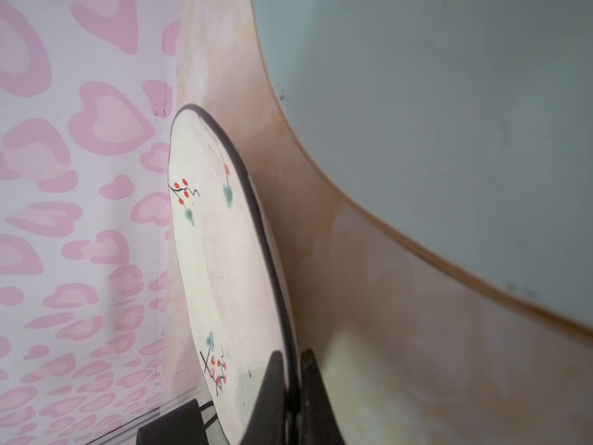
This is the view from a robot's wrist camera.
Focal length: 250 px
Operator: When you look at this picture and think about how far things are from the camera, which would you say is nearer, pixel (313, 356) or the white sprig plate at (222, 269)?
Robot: pixel (313, 356)
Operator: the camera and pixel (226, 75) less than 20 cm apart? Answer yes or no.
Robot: Yes
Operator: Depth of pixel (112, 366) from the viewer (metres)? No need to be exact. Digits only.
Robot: 0.53
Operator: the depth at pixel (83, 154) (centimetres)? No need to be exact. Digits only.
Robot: 26
